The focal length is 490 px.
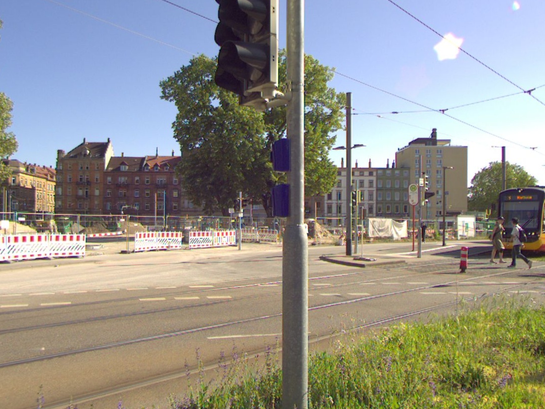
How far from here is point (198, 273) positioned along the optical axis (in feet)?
44.7

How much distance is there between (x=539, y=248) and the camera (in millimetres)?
27668

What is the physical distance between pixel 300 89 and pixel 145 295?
7.29 m

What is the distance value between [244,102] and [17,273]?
13.0 metres

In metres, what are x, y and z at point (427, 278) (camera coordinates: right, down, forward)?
(4.04, 1.89, 13.36)

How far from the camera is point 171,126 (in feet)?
181

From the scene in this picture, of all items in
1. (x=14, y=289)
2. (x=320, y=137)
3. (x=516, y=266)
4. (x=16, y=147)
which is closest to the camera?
(x=14, y=289)

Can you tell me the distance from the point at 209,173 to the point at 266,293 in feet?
139

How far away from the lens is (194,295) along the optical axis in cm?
955

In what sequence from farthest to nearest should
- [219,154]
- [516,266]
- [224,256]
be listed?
[219,154] → [224,256] → [516,266]

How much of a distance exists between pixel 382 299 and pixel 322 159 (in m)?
46.9

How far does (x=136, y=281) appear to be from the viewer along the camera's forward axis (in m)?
11.5

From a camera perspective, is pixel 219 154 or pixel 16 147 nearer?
pixel 16 147

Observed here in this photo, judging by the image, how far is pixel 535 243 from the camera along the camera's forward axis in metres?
25.6

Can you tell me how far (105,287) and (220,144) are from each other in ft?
125

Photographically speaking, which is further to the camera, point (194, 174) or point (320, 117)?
point (320, 117)

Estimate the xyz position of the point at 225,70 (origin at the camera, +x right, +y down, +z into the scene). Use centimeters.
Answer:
(-29, -77, 292)

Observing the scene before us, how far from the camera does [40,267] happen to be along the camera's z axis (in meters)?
15.8

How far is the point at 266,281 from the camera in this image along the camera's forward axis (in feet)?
39.4

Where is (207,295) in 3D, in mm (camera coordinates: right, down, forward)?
(-1304, 1730, 9562)

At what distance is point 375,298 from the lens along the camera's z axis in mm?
9630

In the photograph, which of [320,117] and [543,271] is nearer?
[543,271]

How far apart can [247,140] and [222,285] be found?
38.7 metres
